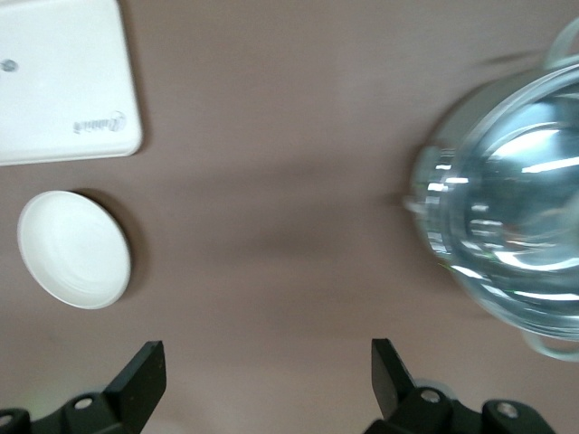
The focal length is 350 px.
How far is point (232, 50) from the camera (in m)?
0.441
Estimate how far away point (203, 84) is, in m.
0.460
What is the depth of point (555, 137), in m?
0.370
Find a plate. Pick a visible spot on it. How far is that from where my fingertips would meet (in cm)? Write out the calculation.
Where the fingertips would meet: pixel (268, 345), depth ~ 16.4 cm
Plate: pixel (73, 246), depth ~ 57.5 cm
Ahead = object depth - fingertip depth = 57.5 - 16.4 = 41.1 cm
Right of the fingertips ~ -35.0 cm
Down from the fingertips ~ -1.3 cm
Straight-line distance = sqrt(ahead**2 + right**2 + down**2) = sqrt(41.1**2 + (-35.0)**2 + (-1.3)**2) = 54.0 cm
